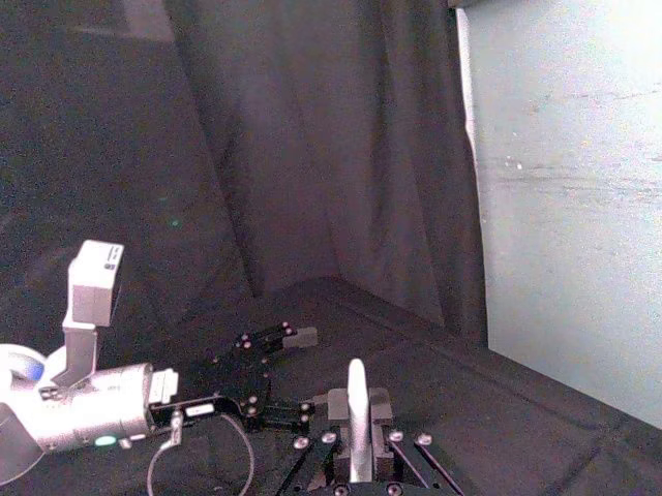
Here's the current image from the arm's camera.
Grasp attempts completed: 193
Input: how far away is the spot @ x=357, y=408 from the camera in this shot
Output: I'd estimate 0.146 m.
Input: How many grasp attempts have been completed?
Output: A total of 193 grasp attempts have been completed.
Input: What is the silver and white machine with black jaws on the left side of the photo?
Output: A robotic arm
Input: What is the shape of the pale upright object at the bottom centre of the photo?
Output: Long and narrow with a rounded tip
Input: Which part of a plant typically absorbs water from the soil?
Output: The roots typically absorb water from the soil.
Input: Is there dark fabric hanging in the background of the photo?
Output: Yes, dark fabric hangs in the background.
